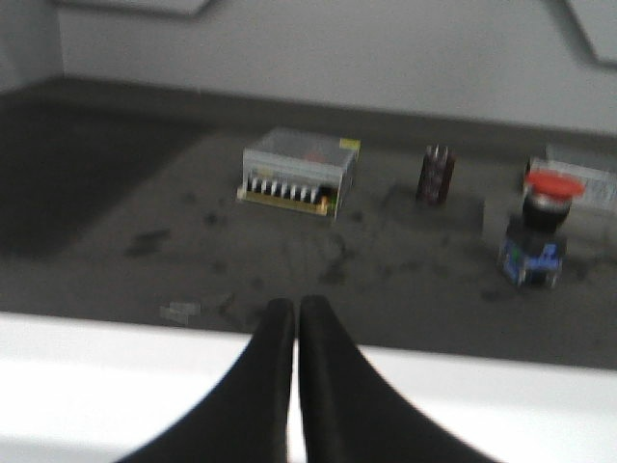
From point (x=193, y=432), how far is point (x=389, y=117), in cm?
Taking depth into account, point (x=193, y=432) and point (x=389, y=117) are 84 cm apart.
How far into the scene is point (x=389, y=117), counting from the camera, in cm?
Relative to the camera, point (x=389, y=117) sits at a depth of 86 cm.
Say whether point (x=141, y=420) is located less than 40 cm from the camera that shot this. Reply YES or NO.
YES
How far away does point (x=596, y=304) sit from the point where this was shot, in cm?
Measured from the camera, point (x=596, y=304) is 34 cm away.
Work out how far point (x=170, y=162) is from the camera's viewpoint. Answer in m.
The depth of point (x=170, y=162) is 0.52 m.
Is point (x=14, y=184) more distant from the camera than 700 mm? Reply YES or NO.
NO
